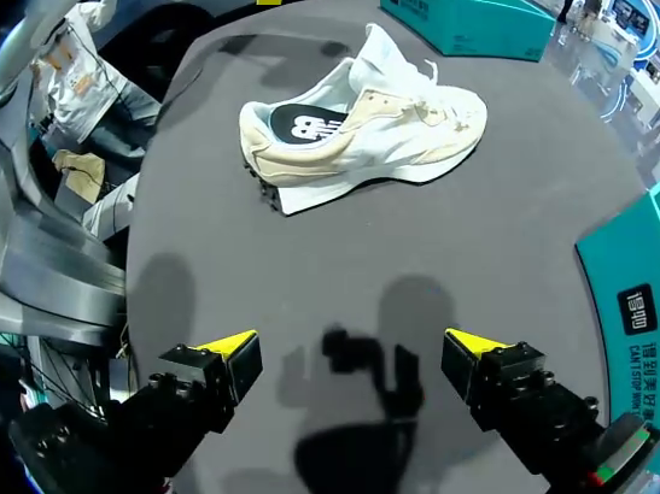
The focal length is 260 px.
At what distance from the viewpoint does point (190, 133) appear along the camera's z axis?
37.6cm

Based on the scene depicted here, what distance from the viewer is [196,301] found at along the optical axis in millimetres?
268

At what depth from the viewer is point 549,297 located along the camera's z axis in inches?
7.91

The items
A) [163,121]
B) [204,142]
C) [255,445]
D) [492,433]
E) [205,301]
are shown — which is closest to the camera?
[492,433]

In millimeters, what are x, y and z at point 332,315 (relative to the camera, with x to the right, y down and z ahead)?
(2, 65, 240)

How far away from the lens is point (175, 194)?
0.330 m

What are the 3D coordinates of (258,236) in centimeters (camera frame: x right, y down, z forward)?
(-8.0, -1.1, 28.1)

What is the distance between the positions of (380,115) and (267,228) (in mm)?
170

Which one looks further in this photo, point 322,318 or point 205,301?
point 205,301

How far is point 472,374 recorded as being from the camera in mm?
76

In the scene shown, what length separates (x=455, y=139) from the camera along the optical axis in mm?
230

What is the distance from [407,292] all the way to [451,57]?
45.9 centimetres

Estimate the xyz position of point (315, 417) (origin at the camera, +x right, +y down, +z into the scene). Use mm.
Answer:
(-17, 165, 208)

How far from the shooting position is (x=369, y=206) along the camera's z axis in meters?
0.271

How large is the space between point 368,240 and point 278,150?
0.126 metres

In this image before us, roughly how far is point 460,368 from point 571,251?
27.5 centimetres

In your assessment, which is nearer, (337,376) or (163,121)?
(337,376)

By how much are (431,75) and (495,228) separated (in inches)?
11.40

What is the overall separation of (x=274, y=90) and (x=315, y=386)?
0.436 m

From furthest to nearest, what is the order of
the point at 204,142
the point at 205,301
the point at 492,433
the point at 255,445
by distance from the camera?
the point at 204,142 → the point at 205,301 → the point at 255,445 → the point at 492,433

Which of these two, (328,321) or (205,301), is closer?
(328,321)

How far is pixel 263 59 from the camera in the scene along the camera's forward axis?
42.8 centimetres

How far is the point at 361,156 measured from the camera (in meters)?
0.222
